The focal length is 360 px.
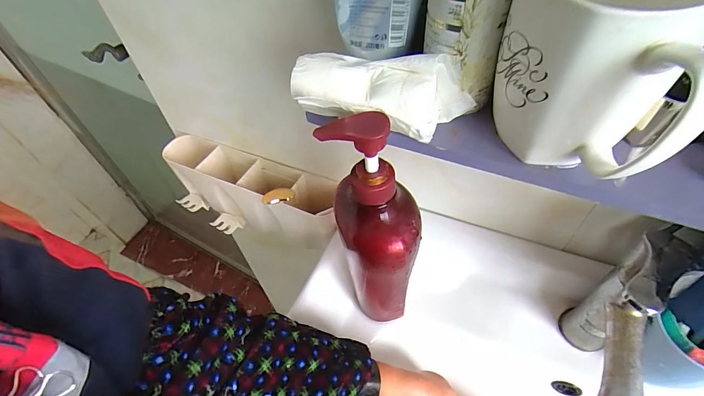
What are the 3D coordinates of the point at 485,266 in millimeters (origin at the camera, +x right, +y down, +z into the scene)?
(165, 84, 447)

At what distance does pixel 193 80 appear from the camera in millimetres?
484

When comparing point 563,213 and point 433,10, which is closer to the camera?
point 433,10

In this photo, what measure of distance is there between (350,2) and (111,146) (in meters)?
1.261

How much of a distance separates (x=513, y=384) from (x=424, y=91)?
39.6cm

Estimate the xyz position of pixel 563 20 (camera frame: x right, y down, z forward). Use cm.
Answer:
(9.8, -8.2, 16.8)

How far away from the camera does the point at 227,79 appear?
0.457 meters

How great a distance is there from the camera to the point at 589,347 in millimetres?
397

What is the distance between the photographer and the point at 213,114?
536 millimetres

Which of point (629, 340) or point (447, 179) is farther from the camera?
point (447, 179)

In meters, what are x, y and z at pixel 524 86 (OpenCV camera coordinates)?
(0.095, -0.061, 0.200)

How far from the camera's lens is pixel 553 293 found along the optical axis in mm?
419

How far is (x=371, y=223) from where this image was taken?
28.9 centimetres

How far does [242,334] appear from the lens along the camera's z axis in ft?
1.018

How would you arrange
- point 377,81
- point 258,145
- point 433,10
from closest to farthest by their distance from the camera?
1. point 433,10
2. point 377,81
3. point 258,145

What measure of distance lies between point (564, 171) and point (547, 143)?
34 millimetres

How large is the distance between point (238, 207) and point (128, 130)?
2.606ft

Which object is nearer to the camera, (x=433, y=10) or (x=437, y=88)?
(x=433, y=10)

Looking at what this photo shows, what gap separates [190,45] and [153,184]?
1.069 m

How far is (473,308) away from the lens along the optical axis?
446mm

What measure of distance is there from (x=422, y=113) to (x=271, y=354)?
0.228 m

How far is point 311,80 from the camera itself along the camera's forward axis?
26.1cm

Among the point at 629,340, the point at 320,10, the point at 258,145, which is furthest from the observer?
the point at 258,145
